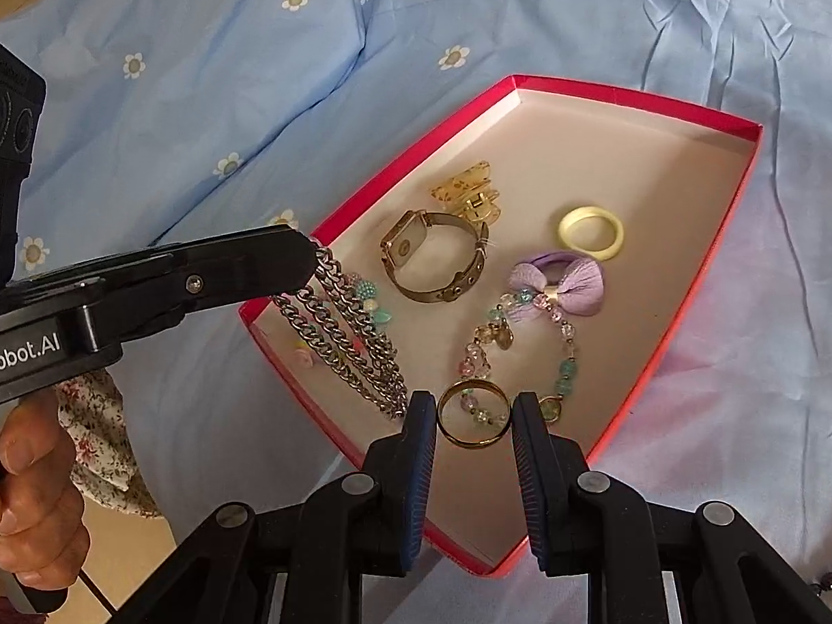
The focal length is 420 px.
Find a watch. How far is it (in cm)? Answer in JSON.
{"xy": [406, 235], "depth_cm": 24.4}
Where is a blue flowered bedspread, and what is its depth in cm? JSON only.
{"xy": [284, 28], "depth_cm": 54.6}
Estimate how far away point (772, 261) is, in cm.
18.7
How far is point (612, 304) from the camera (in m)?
0.193
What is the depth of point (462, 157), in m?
0.307
